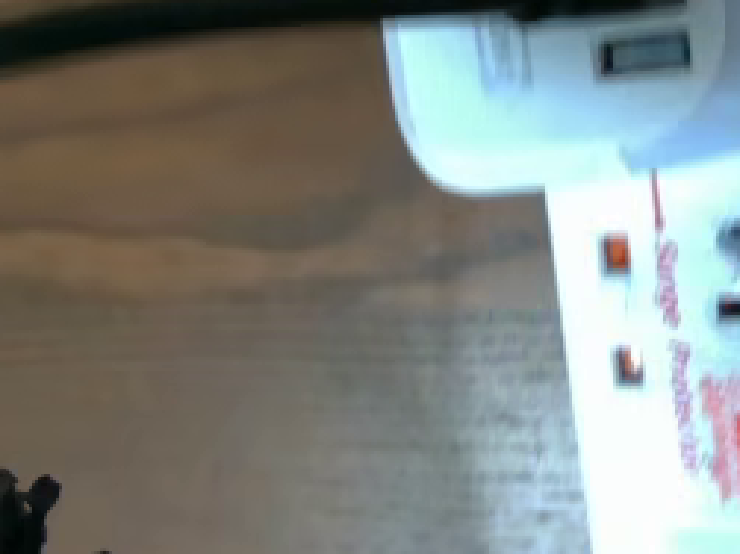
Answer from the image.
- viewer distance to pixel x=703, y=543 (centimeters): 19.1
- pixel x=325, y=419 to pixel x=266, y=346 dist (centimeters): 2.5
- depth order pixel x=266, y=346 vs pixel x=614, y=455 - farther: pixel x=266, y=346
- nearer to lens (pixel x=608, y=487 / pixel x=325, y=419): pixel x=608, y=487
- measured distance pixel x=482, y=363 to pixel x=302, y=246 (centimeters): 5.4
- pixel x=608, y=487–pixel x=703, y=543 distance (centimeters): 2.1
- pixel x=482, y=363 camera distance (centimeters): 23.1
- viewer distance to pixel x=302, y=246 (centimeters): 24.6
